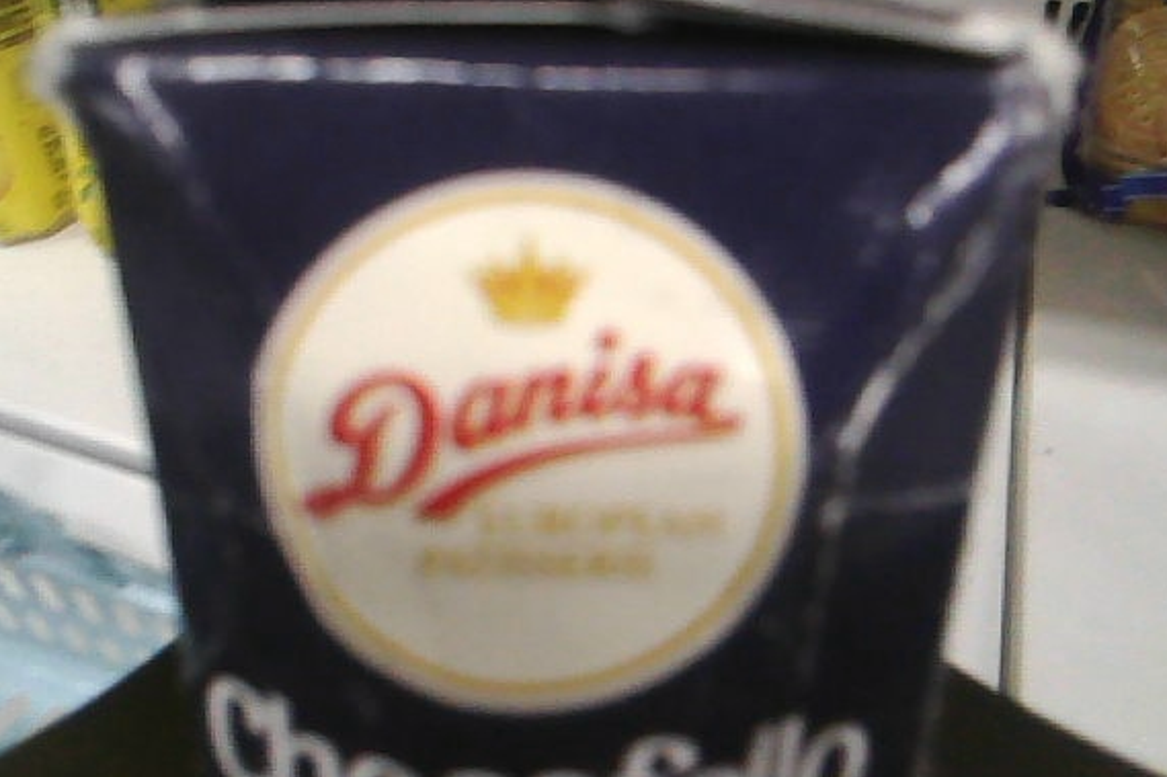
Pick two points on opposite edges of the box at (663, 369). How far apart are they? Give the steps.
Actual size: about 5.2 cm
Opposite edges: (140, 369), (993, 369)
Size in the image = 993 - 140 = 853 px
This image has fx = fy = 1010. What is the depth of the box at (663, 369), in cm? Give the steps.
Distance = focal length * actual size / size in the image = 1010 * 5.2 / 853 = 6.2 cm
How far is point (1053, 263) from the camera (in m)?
0.398
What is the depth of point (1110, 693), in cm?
23.6
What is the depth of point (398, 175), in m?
0.058
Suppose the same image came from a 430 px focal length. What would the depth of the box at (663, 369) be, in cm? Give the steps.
Distance = focal length * actual size / size in the image = 430 * 5.2 / 853 = 2.6 cm
